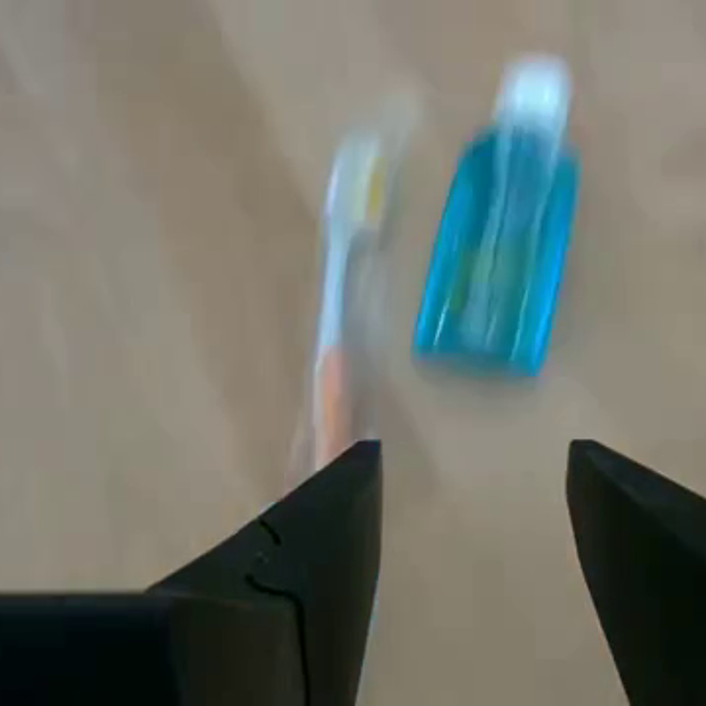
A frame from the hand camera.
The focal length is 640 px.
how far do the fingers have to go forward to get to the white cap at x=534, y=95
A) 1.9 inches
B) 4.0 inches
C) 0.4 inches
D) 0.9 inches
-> B
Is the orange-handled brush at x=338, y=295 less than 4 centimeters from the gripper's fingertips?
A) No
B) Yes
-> A
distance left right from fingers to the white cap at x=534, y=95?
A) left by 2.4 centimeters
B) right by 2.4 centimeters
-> B
